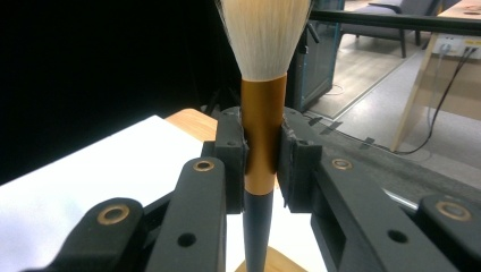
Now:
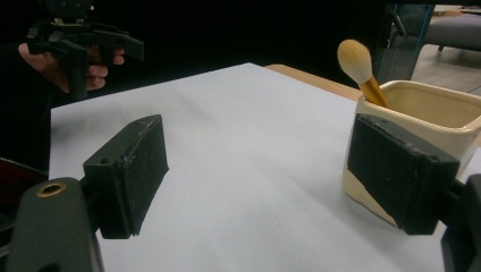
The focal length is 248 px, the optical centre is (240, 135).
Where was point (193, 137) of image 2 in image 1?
out of view
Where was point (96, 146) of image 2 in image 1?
out of view
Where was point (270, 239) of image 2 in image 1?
out of view
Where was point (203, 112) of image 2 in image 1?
hidden
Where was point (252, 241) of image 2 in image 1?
out of view
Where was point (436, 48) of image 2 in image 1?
[353, 36]
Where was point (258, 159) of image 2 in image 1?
out of view
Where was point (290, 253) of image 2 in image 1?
out of view
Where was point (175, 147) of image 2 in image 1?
out of view
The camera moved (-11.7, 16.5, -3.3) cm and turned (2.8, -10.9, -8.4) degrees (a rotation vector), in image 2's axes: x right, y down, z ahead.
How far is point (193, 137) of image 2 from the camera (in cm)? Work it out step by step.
Match in image 1: out of view, so can't triangulate
Depth by eye ≈ 38.9 cm
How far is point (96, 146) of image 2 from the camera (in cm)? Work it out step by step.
Match in image 1: out of view, so can't triangulate
Depth by eye ≈ 38.1 cm
